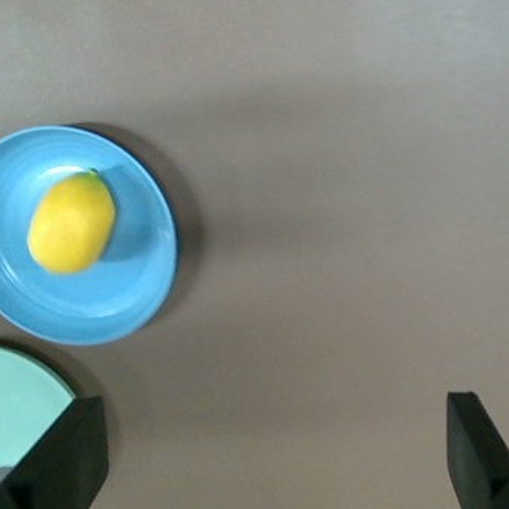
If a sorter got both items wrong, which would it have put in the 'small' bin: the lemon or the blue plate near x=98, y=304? the blue plate
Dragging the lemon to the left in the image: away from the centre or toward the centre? away from the centre
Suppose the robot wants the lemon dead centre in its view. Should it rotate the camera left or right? left
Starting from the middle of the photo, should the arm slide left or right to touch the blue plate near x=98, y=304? left
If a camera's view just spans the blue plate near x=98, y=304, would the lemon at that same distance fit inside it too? yes
